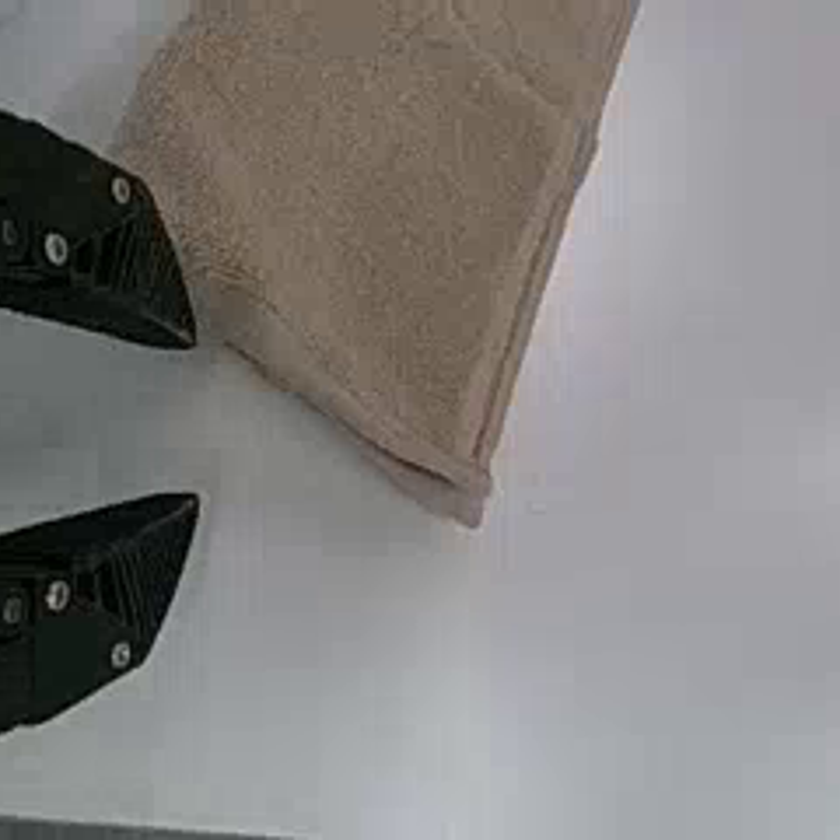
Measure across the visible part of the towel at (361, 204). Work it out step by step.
Actual size ~ 17.5 cm
Edges: (119, 130), (551, 262)
Size in the image = sqrt((551 - 119)**2 + (262 - 130)**2) = 452 px
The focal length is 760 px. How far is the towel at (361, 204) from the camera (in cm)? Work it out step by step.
Distance = focal length * actual size / size in the image = 760 * 17.5 / 452 = 29.4 cm
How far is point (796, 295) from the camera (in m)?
0.471
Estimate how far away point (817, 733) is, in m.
0.402
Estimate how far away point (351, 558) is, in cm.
26.2
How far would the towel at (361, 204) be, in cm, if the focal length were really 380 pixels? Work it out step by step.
Distance = focal length * actual size / size in the image = 380 * 17.5 / 452 = 14.7 cm
